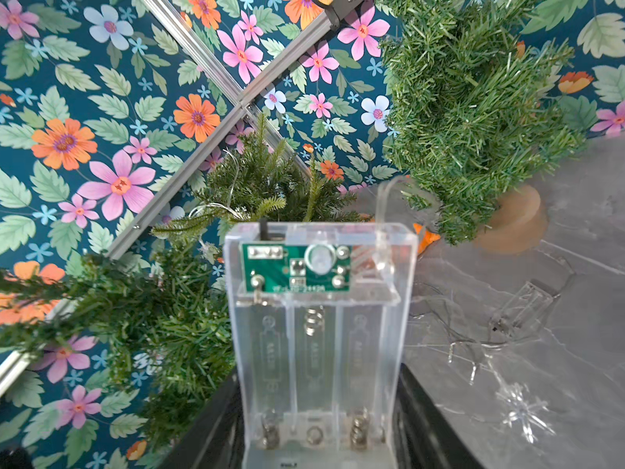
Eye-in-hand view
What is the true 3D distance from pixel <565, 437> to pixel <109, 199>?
0.821 metres
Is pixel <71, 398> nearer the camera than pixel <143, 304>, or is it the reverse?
pixel <143, 304>
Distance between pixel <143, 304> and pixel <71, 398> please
0.559 metres
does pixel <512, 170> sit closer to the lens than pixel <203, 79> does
yes
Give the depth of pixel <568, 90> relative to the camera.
0.424 metres
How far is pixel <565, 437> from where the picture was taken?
0.277 metres
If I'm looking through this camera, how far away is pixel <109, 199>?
0.579 metres
